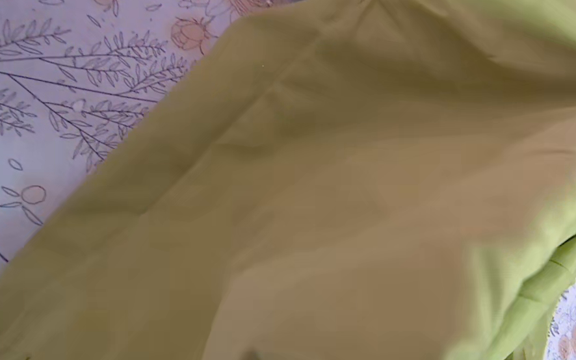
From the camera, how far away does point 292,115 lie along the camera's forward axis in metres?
0.266

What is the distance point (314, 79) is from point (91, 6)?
11.8 centimetres

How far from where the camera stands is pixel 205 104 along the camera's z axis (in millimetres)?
261

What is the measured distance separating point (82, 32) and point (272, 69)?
0.094m

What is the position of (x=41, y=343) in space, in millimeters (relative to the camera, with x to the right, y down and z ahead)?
(-99, 62, 231)

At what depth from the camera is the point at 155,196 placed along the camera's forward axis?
0.839ft

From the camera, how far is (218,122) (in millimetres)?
264

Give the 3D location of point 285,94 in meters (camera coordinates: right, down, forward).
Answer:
(-0.001, -0.048, 0.264)

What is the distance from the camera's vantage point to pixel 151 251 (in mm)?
248

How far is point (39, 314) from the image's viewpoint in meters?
0.232

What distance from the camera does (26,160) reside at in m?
0.236

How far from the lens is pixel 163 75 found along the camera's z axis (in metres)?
0.264

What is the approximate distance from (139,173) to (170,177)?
1.5 centimetres

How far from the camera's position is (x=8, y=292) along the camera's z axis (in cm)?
22.9

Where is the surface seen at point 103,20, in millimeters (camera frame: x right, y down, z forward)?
(-92, -79, 250)

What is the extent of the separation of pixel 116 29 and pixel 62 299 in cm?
12.4

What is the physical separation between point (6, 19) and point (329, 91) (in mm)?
154
